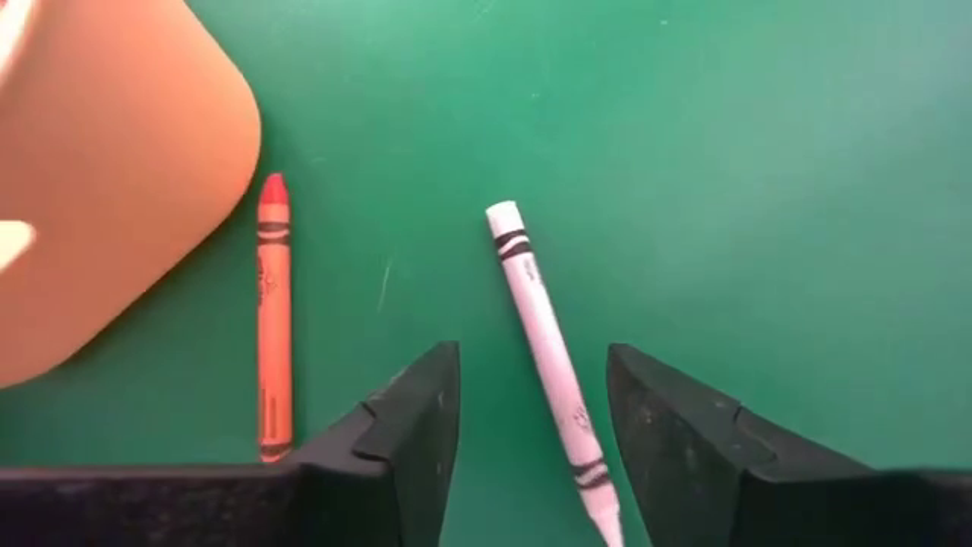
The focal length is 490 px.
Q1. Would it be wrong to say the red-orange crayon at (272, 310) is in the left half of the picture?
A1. No.

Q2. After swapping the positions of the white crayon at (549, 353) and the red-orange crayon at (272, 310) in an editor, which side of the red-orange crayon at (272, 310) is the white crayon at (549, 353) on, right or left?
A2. Left.

